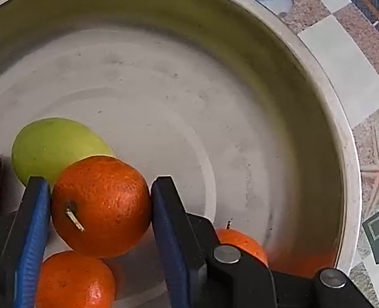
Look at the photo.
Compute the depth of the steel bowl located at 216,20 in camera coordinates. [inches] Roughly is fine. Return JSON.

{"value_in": 7}

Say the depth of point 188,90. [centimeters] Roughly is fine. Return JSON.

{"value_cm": 19}

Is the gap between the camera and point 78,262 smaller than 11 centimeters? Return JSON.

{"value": false}

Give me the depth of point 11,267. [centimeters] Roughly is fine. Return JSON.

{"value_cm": 7}

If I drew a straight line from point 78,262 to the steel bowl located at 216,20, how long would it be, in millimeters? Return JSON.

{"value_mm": 133}

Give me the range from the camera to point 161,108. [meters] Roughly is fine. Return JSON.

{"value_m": 0.19}

